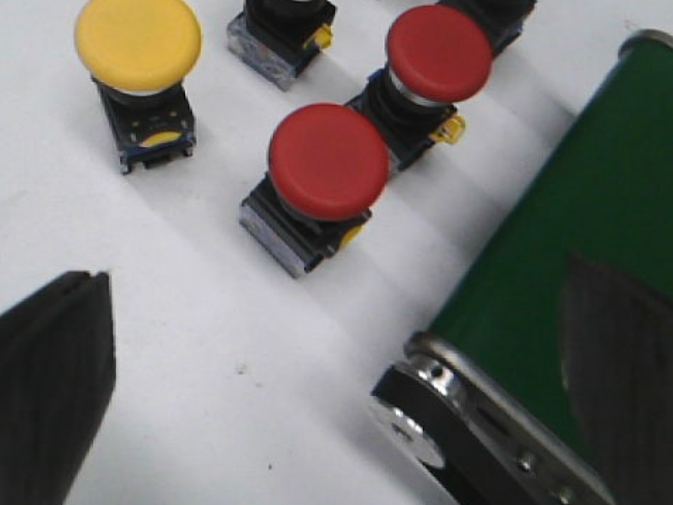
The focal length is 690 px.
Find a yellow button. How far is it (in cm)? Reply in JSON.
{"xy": [135, 31], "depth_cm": 21.8}
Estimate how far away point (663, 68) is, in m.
0.265
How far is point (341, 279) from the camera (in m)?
0.278
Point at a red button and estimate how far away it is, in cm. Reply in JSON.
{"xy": [327, 152], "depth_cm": 21.5}
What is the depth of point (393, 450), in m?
0.257
